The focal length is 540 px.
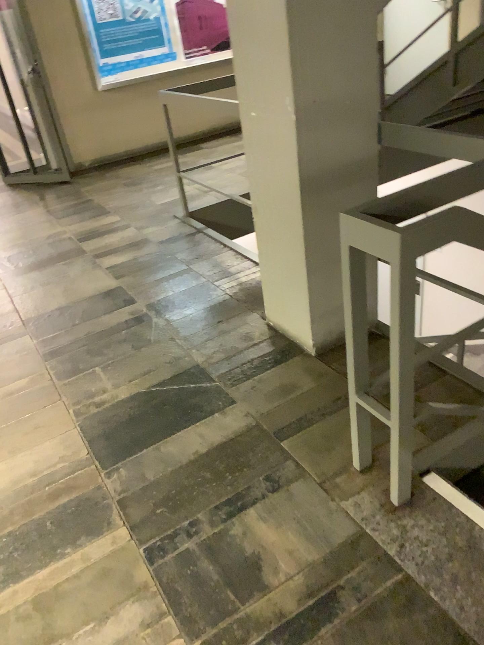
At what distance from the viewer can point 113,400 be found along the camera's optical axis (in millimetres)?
2268

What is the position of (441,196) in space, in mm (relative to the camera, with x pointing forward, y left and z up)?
(1438, -538, 320)

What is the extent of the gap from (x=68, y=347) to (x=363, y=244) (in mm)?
1830

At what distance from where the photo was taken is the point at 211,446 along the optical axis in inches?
77.0

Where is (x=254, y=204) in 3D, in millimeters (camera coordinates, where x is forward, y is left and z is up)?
(2363, -61, 492)

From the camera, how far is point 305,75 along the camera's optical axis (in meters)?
1.80

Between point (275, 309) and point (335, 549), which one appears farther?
point (275, 309)

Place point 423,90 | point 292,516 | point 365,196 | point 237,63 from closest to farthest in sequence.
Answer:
point 292,516 < point 237,63 < point 365,196 < point 423,90

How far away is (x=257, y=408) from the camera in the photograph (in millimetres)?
2092

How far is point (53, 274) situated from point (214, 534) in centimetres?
237

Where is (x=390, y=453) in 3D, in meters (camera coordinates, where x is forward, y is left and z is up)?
(1.54, -0.43, -0.40)

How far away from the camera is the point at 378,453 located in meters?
1.79

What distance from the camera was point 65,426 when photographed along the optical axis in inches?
85.5

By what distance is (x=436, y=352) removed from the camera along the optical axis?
2.10 meters

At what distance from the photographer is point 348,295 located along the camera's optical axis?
4.86 feet

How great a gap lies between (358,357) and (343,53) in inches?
41.7

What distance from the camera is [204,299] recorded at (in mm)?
2926

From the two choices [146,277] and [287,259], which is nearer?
[287,259]

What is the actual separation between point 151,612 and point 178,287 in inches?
75.3

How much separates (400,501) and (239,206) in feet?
10.1

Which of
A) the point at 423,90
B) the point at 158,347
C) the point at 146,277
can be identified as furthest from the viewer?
the point at 423,90

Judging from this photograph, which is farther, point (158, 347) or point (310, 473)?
point (158, 347)

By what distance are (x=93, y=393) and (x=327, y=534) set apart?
121 centimetres
